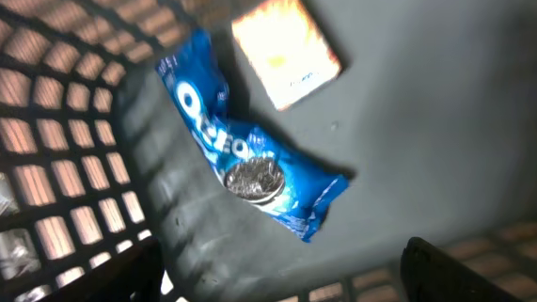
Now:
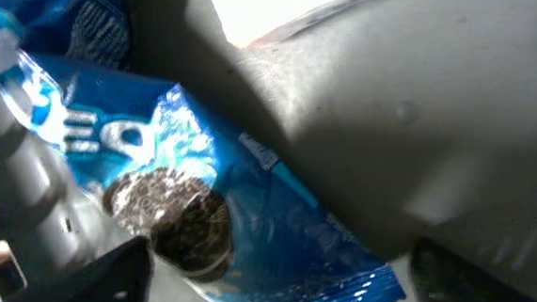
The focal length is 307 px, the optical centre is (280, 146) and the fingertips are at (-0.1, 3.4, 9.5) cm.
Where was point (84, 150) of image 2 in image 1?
[226, 152]
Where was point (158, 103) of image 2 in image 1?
[250, 132]
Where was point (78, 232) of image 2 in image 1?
[183, 224]
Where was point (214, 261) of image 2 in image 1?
[277, 189]
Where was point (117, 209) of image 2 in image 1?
[229, 182]
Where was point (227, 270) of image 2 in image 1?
[283, 191]
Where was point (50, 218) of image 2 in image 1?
[167, 218]
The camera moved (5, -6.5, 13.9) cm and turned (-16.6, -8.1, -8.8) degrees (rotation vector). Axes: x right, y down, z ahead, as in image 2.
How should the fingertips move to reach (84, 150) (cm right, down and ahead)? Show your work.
Same point in image 1: (226, 152)
Lens distortion: small
Corrected for the turn = (226, 152) rotated by (16.6, 8.1, 8.8) degrees = (276, 56)
Disparity in x = 276 - 84 = 192 px
Pixels from centre = 276 - 280 = -4 px
Depth = (focal length * move right - pixels from centre * move ahead) / disparity = (307 * 5 - (-4) * 13.9) / 192 = (1535 - (-55.6)) / 192 = 1590.6 / 192 = 8.3 cm
Right of the camera = (x - centre x) * depth / focal length = (84 - 280) * 8.3 / 307 = -5.3 cm
Down from the camera = (y - centre y) * depth / focal length = (150 - 146) * 8.3 / 307 = 0.1 cm
From the fingertips = (right, down, depth) - fingertips = (-5.3, 0.1, 8.3) - (-0.1, 3.4, 9.5) = (-5.2, -3.3, -1.2) cm
Between the fingers? no
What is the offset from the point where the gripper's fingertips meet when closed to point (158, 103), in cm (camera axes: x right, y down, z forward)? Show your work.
Same point in image 1: (250, 132)
Lens distortion: small
Corrected for the turn = (250, 132) rotated by (16.6, 8.1, 8.8) degrees = (303, 38)
Disparity in x = 303 - 158 = 145 px
Pixels from centre = 303 - 280 = 23 px
Depth = (focal length * move right - pixels from centre * move ahead) / disparity = (307 * 5 - 23 * 13.9) / 145 = (1535 - 319.7) / 145 = 1215.3 / 145 = 8.4 cm
Right of the camera = (x - centre x) * depth / focal length = (158 - 280) * 8.4 / 307 = -3.3 cm
Down from the camera = (y - centre y) * depth / focal length = (103 - 146) * 8.4 / 307 = -1.2 cm
From the fingertips = (right, down, depth) - fingertips = (-3.3, -1.2, 8.4) - (-0.1, 3.4, 9.5) = (-3.2, -4.6, -1.1) cm
Between the fingers? no
